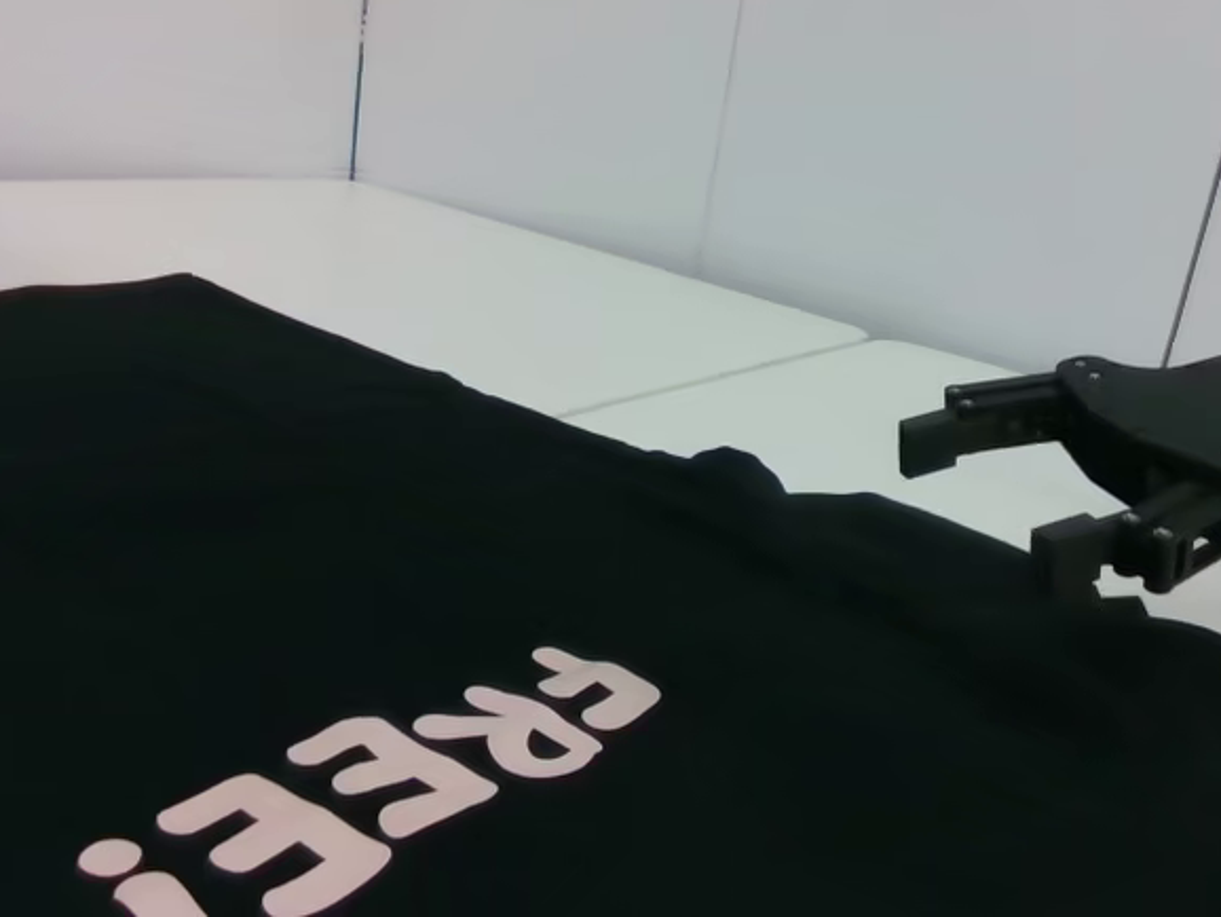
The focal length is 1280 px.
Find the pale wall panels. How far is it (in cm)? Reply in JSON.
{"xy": [941, 94], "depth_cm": 87.4}
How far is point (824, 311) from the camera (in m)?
0.95
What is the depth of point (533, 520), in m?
0.49
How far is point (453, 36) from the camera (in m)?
1.08
